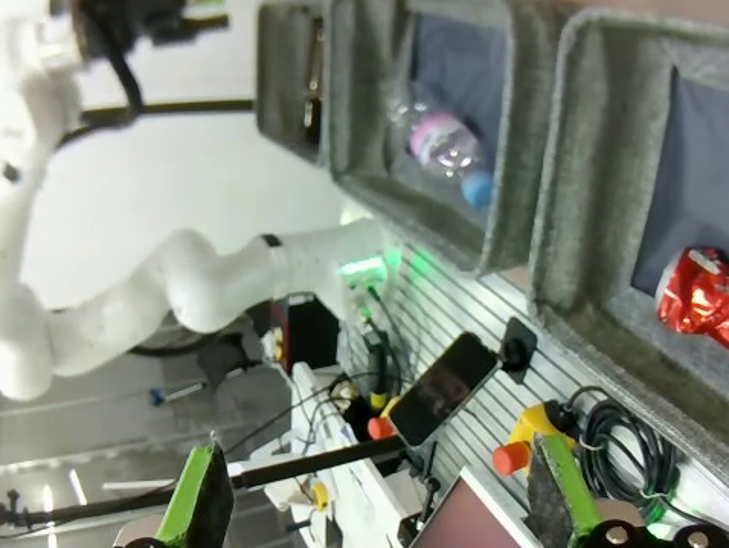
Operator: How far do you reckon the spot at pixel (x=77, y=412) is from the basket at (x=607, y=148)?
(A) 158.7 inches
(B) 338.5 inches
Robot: A
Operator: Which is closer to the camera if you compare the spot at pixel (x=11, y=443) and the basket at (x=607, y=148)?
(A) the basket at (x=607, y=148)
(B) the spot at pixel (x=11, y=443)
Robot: A
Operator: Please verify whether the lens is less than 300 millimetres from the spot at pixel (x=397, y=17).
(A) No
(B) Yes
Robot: A
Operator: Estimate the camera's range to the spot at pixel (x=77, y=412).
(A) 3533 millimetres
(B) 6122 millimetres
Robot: A
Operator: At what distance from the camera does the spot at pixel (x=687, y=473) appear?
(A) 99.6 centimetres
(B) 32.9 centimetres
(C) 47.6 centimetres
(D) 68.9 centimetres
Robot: C
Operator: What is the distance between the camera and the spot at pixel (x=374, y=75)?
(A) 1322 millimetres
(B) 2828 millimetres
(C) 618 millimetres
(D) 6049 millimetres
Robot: C
